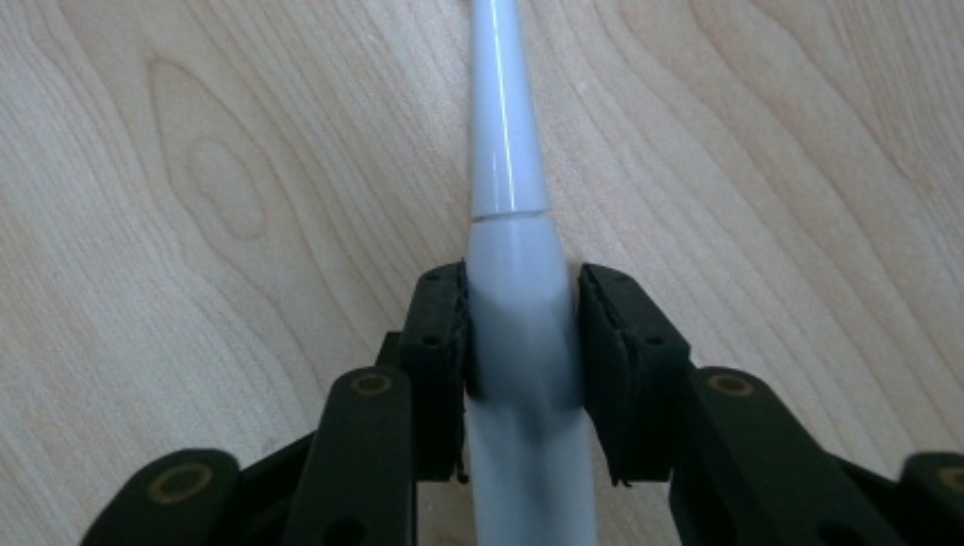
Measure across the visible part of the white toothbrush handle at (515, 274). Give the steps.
Physical span ~ 1.7 cm
Edges: (467, 278), (566, 270)
Span in the image = sqrt((566 - 467)**2 + (278 - 270)**2) = 99 px
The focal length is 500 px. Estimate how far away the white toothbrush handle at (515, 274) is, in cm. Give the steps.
Distance = focal length * physical span / span in the image = 500 * 1.7 / 99 = 8.6 cm
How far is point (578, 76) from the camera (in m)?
0.108
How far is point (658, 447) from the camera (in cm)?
7.4
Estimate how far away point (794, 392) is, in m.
0.114
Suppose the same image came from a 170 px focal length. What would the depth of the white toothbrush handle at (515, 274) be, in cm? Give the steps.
Distance = focal length * physical span / span in the image = 170 * 1.7 / 99 = 2.9 cm
